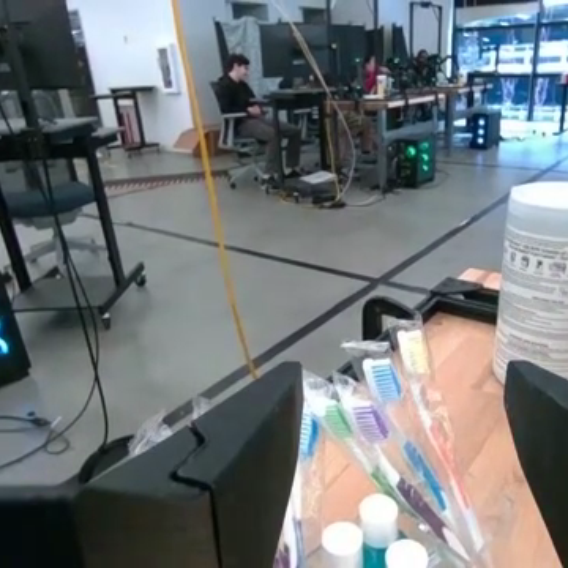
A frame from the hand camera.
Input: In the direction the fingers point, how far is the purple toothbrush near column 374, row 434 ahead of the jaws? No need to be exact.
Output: Roughly 141 millimetres.
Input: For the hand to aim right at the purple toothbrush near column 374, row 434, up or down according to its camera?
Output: Move down in the image.
